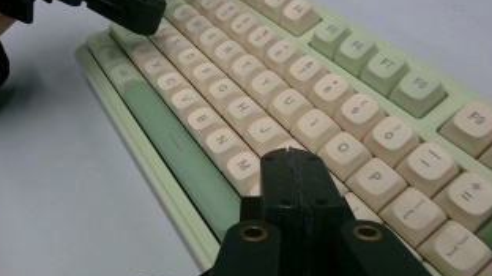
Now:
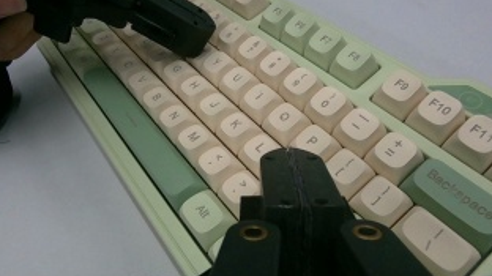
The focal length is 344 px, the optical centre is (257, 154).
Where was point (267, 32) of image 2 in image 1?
[318, 51]
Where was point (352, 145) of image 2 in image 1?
[420, 184]
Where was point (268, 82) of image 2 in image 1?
[323, 107]
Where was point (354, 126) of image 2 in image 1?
[423, 164]
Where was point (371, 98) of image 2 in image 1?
[438, 130]
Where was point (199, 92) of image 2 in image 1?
[248, 115]
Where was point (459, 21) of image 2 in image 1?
out of view
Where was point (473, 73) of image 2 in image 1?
out of view
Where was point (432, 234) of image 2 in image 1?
out of view
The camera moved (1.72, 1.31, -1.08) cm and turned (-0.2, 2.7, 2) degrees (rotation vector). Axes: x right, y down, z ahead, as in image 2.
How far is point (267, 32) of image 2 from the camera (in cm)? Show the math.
Match in image 1: (318, 51)
Lens distortion: small
Corrected for the turn = (318, 51) rotated by (0.2, -2.7, -2) degrees = (298, 49)
Disparity in x = 298 - 267 = 31 px
Pixels from centre = 298 - 257 = 41 px
Depth = (focal length * move right - pixels from centre * move ahead) / disparity = (344 * 1.72 - 41 * (-1.08)) / 31 = (591.68 - (-44.28)) / 31 = 635.96 / 31 = 20.5 cm
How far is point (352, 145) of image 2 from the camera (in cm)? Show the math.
Match in image 1: (420, 184)
Lens distortion: small
Corrected for the turn = (420, 184) rotated by (0.2, -2.7, -2) degrees = (401, 177)
Disparity in x = 401 - 352 = 49 px
Pixels from centre = 401 - 257 = 144 px
Depth = (focal length * move right - pixels from centre * move ahead) / disparity = (344 * 1.72 - 144 * (-1.08)) / 49 = (591.68 - (-155.52)) / 49 = 747.2 / 49 = 15.2 cm
